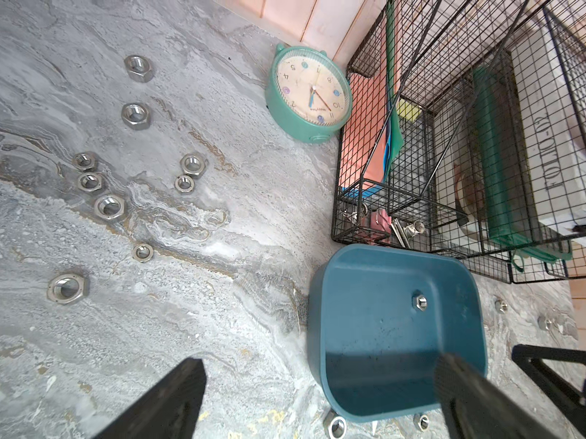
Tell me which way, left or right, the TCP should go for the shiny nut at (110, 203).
Left for the shiny nut at (110, 203).

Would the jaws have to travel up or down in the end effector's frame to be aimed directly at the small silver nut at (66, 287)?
In the gripper's frame, the vertical direction toward the small silver nut at (66, 287) is down.

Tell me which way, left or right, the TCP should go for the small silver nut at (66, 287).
Left for the small silver nut at (66, 287).

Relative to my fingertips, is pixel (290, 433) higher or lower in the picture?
In the picture, pixel (290, 433) appears lower than the fingertips.

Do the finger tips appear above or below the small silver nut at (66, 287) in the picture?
In the picture, the finger tips are below the small silver nut at (66, 287).

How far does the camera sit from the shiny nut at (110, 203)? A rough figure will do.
The shiny nut at (110, 203) sits about 24 cm away.

